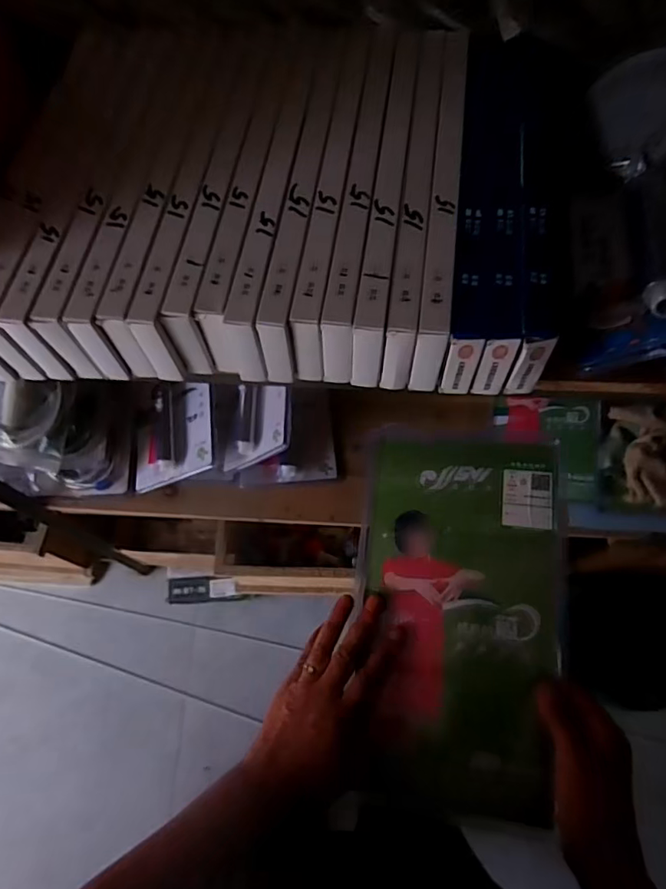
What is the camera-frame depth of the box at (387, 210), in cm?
41.8
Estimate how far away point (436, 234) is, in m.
0.408
